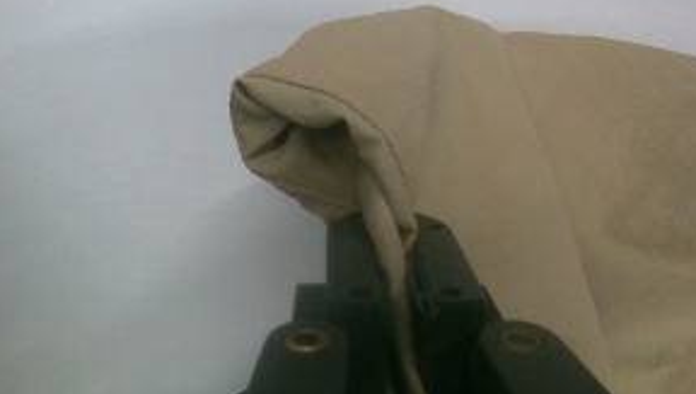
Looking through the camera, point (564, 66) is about 20.8 cm away.
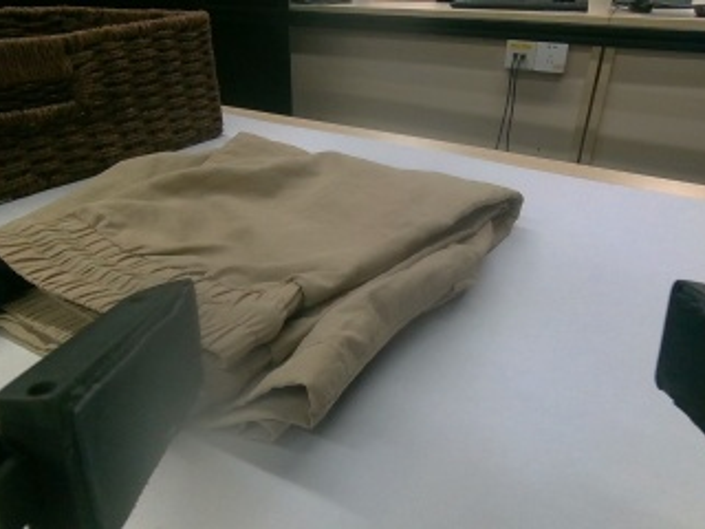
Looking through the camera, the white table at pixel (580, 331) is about 23.0 cm away.
